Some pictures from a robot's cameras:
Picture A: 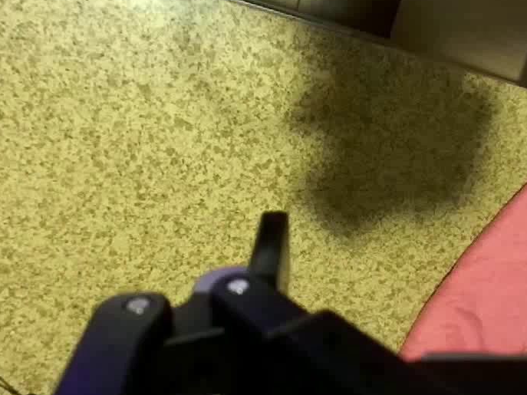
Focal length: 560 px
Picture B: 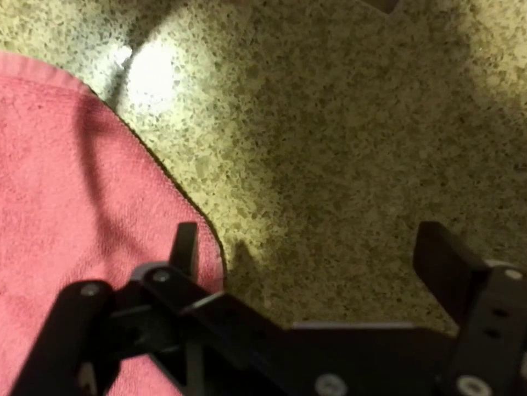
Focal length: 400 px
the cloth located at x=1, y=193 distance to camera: 231 millimetres
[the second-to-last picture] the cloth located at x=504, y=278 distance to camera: 606 millimetres
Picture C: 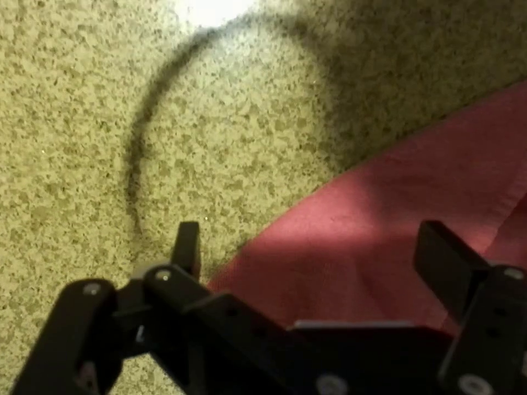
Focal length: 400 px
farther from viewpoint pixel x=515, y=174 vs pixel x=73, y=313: Pixel x=515, y=174
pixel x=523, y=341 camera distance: 88 millimetres
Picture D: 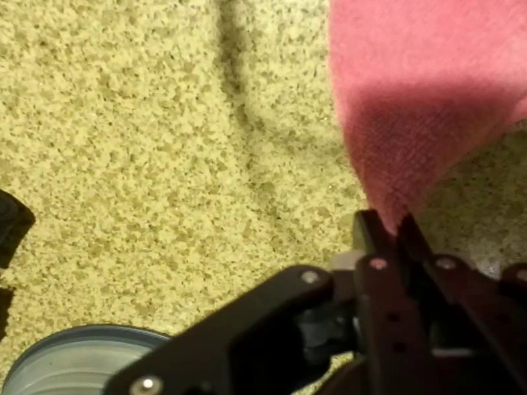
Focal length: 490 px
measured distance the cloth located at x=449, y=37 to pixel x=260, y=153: 164 millimetres
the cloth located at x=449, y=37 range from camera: 179 millimetres
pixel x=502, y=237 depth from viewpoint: 309 millimetres
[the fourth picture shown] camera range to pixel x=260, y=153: 323 millimetres
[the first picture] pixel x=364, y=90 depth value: 527 millimetres
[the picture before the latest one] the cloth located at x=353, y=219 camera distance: 296 millimetres
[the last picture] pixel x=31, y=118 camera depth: 348 millimetres
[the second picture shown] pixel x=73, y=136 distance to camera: 223 millimetres
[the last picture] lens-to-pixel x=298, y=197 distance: 329 millimetres
